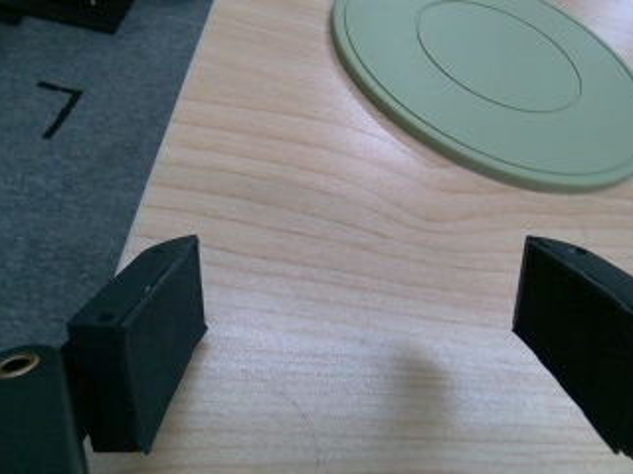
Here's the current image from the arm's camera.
How far does the camera sit from the flat green round plate near [497, 83] (mm)? Roughly is fine. -> 184 millimeters
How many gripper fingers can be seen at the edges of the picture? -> Two
Between pixel [554, 222] and the flat green round plate near [497, 83], how far is it (mm)? Roughly is fine. -> 69 millimeters
Pixel [180, 395] closer than pixel [604, 170]? -> yes
depth from camera for pixel [554, 222]
I need it in mm. Roughly is fine. -> 152 millimeters
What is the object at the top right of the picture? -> A flat, round green plate or mat
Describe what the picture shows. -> Two black gripper fingers are over a light wood-grain table with a flat, round green plate or mat on it, and a dark grey-blue floor is visible to the left.
